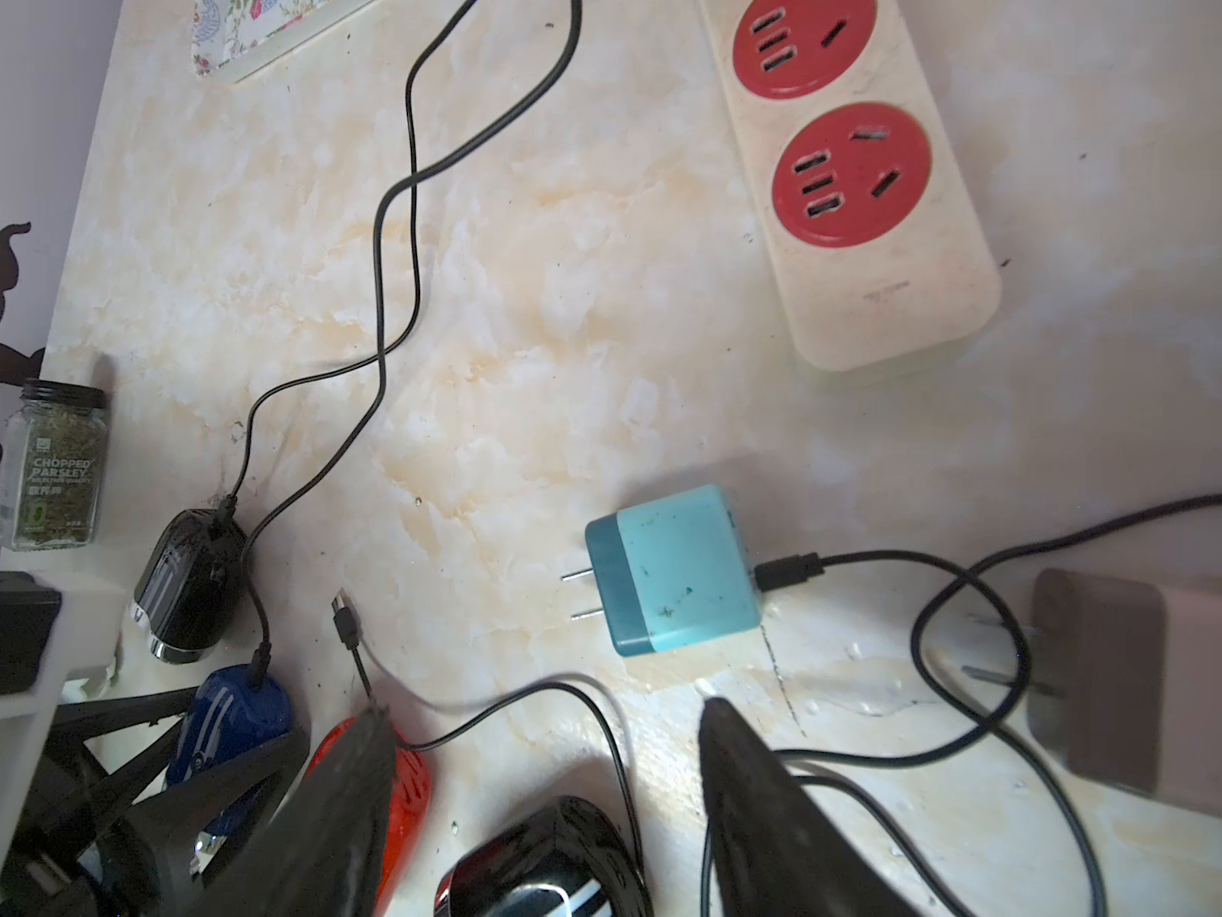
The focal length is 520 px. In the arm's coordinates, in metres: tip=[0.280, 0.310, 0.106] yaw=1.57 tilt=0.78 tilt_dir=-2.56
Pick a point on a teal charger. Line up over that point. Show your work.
Teal charger: pixel (668, 558)
Where the gripper would land: (659, 658)
Offset right in the picture ≈ 0.004 m
Offset up in the picture ≈ 0.028 m
Picture right, in the arm's axes = (cos(yaw), sin(yaw)) = (cos(1.57), sin(1.57)) = (0.001, 1.000)
Picture up, in the arm's axes = (-sin(yaw), cos(yaw)) = (-1.000, 0.001)
Move = offset right × picture right + offset up × picture up = 0.004 × (0.001, 1.000) + 0.028 × (-1.000, 0.001) = (-0.028, 0.004) m
New position = tip + move = (0.280, 0.310) + (-0.028, 0.004) = (0.252, 0.314) m
Length of the move = √((-0.028)² + 0.004²) = 0.028 m
Already lined up (within 0.02 m)? 0.028 ≥ 0.02, so no
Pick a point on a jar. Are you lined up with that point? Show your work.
Jar: pixel (53, 460)
Where the gripper would land: (659, 658)
Offset right in the picture ≈ -0.408 m
Offset up in the picture ≈ 0.076 m
Picture right, in the arm's axes = (cos(yaw), sin(yaw)) = (cos(1.57), sin(1.57)) = (0.001, 1.000)
Picture up, in the arm's axes = (-sin(yaw), cos(yaw)) = (-1.000, 0.001)
Move = offset right × picture right + offset up × picture up = -0.408 × (0.001, 1.000) + 0.076 × (-1.000, 0.001) = (-0.076, -0.408) m
New position = tip + move = (0.280, 0.310) + (-0.076, -0.408) = (0.204, -0.098) m
Length of the move = √((-0.076)² + (-0.408)²) = 0.415 m
Lined up (within 0.02 m)? 0.415 ≥ 0.02, so no
